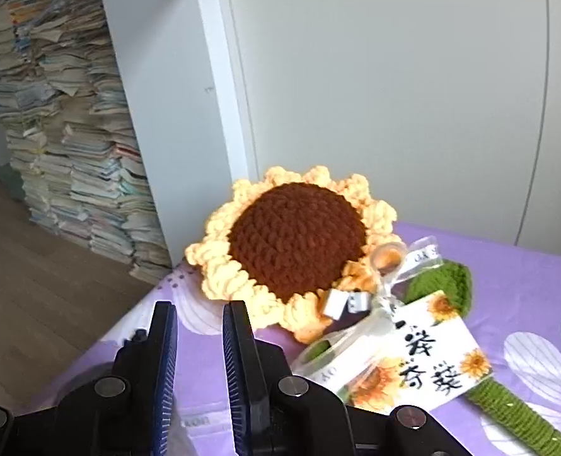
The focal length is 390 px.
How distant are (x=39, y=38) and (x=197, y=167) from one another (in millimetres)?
673

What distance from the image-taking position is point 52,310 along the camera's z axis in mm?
1061

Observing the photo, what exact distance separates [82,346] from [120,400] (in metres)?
1.06

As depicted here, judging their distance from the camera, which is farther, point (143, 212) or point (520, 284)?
point (143, 212)

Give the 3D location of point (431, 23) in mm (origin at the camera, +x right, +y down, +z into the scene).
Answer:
(235, -288, 482)

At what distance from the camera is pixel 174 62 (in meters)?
0.63

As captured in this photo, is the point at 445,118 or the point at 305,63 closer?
the point at 445,118

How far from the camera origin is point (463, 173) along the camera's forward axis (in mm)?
592

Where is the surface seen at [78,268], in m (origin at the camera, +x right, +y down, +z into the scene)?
(-0.708, 0.151, 1.238)

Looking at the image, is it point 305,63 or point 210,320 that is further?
point 305,63

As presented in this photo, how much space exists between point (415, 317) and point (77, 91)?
3.358ft

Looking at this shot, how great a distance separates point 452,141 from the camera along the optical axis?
1.879 feet

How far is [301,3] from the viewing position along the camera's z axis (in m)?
0.54

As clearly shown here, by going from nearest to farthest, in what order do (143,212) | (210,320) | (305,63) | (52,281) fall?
(210,320)
(305,63)
(143,212)
(52,281)

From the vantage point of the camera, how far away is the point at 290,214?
0.35m

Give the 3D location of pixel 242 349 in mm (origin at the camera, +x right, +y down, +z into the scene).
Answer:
(-9, 31, 95)

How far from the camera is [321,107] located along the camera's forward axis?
0.64 meters

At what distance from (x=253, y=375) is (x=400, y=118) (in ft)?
1.91

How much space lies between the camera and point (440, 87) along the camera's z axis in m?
0.53

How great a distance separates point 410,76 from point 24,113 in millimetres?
1216

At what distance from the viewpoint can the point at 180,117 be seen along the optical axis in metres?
0.70

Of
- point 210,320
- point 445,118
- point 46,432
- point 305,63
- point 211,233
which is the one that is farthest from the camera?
point 305,63

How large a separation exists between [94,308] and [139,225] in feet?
0.98
